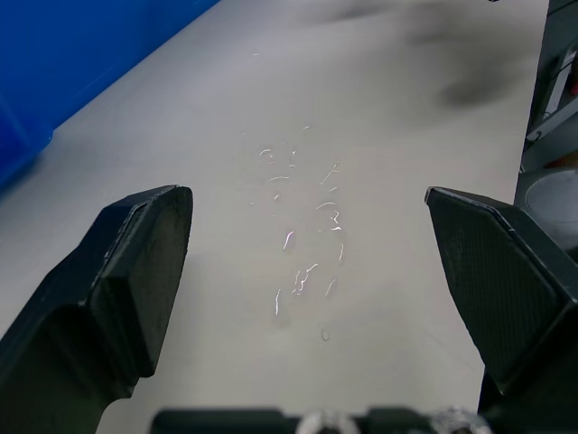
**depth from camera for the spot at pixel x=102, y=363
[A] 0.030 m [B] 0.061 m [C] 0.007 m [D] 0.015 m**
B

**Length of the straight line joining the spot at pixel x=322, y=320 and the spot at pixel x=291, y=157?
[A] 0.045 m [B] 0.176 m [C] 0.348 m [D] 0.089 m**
D

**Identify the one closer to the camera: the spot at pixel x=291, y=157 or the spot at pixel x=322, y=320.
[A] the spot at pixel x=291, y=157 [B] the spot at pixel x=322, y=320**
B

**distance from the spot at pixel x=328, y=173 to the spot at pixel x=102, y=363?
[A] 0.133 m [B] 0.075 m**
A

